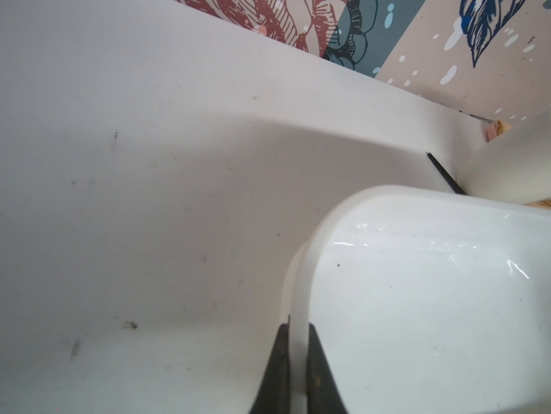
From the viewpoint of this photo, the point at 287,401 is 6 cm away.
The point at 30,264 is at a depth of 13 cm.
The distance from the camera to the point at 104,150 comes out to 16 cm.
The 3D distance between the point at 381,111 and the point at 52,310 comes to 33 cm.
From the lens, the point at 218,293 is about 16 cm away.
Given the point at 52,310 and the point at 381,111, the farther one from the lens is the point at 381,111.
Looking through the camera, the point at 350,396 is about 14 cm away.
